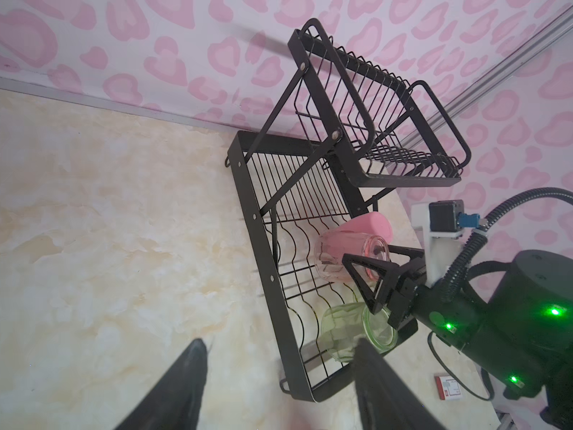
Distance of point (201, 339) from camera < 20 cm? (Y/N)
N
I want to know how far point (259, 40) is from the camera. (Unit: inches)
16 in
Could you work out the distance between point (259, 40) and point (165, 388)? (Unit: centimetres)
47 cm
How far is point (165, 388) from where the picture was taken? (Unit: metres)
0.07 m
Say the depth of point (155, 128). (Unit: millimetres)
420 mm
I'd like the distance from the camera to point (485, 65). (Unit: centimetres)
62 cm
